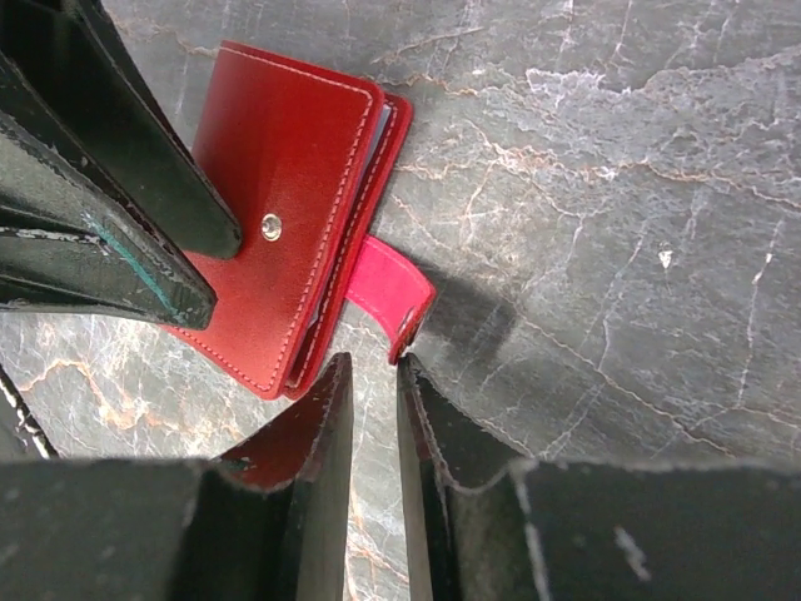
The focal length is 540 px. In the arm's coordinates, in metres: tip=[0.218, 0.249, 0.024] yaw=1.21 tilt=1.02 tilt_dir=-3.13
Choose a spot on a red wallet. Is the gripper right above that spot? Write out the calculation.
Red wallet: at (303, 128)
Spot straight below the gripper: (405, 358)
Offset right in the picture ≈ -0.026 m
Offset up in the picture ≈ 0.070 m
Picture right, in the arm's axes = (cos(yaw), sin(yaw)) = (cos(1.21), sin(1.21)) = (0.353, 0.936)
Picture up, in the arm's axes = (-sin(yaw), cos(yaw)) = (-0.936, 0.353)
Move = offset right · picture right + offset up · picture up = -0.026 · (0.353, 0.936) + 0.070 · (-0.936, 0.353) = (-0.075, 0.000) m
Target = tip + move = (0.218, 0.249) + (-0.075, 0.000) = (0.143, 0.249) m
Distance to move = √((-0.075)² + 0.000²) = 0.075 m
Lined up (within 0.02 m)? 0.075 ≥ 0.02, so no
